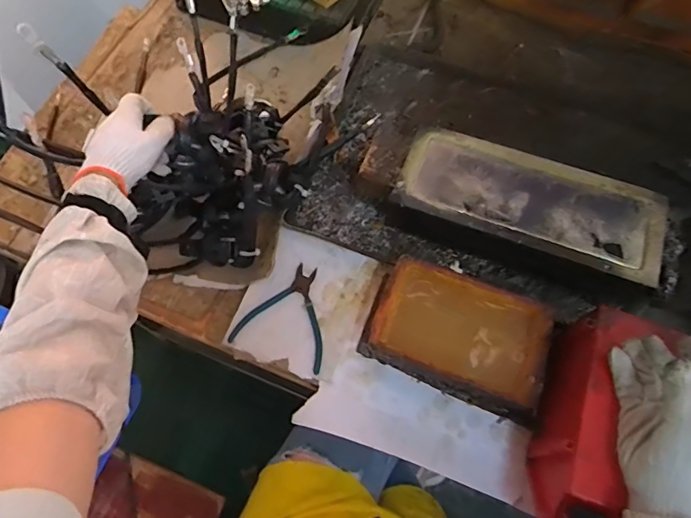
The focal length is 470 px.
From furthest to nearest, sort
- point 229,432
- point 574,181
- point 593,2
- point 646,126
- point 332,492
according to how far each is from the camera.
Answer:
point 229,432 → point 593,2 → point 646,126 → point 574,181 → point 332,492

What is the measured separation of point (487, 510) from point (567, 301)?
38.85 inches

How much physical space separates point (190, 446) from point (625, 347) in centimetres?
120.5

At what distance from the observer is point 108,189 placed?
0.45m

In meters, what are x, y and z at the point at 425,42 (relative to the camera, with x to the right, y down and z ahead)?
(0.150, -0.407, 0.889)

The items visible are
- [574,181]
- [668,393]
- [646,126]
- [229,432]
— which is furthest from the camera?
[229,432]

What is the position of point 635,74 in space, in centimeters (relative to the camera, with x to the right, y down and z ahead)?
(52.0, -33.1, 85.0)

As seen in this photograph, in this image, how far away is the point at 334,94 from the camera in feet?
2.38

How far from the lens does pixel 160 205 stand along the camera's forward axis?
0.70m

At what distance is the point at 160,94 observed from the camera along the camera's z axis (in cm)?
88.4

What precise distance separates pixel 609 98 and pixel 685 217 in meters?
0.30

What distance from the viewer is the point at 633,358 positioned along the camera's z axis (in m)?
0.47

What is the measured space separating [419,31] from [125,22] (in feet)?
1.85

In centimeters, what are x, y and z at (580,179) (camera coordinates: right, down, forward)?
(31.8, -10.7, 64.2)

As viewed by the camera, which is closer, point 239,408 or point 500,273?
point 500,273

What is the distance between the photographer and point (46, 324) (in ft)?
1.07

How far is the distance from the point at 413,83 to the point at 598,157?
0.33m

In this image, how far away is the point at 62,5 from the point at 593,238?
1370mm

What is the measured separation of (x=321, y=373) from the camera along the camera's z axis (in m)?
0.62

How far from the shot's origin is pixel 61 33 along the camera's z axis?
1244mm

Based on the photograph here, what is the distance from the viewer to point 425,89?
82.6 centimetres

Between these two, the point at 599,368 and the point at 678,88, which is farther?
the point at 678,88
